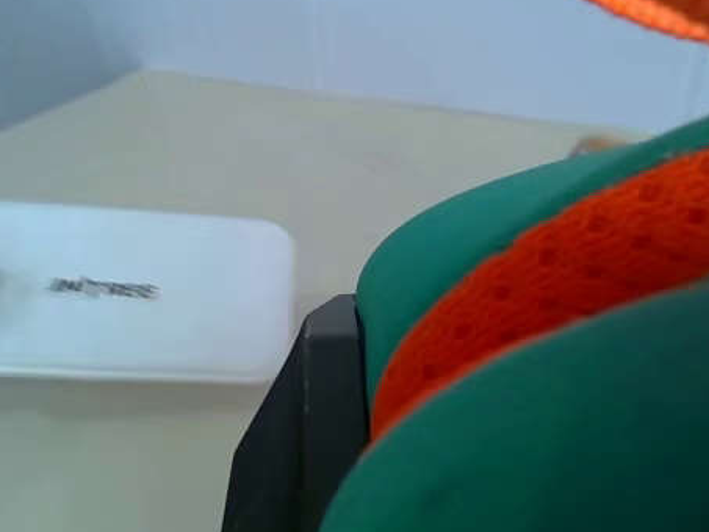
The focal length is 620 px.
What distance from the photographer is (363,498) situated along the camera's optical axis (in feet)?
0.23

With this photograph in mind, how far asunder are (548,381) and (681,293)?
0.02 m

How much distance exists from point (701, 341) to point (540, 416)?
0.74 inches

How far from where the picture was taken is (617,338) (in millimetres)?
69

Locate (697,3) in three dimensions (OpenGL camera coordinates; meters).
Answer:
(0.051, 0.039, -0.093)

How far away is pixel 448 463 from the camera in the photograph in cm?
6.5

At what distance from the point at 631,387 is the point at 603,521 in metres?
0.01

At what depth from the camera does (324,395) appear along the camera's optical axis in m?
0.07

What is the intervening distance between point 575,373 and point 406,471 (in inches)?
0.83

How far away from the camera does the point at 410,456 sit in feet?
0.23

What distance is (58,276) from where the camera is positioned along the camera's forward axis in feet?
0.94

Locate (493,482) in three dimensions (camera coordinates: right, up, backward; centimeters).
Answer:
(1.4, -2.1, -6.1)

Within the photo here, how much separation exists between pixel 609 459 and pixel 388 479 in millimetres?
23

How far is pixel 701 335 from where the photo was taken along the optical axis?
0.216 ft

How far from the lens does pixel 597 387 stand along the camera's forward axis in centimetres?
6.5

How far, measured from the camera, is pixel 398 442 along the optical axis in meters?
0.07

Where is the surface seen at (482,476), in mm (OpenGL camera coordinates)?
(13, -21, -62)
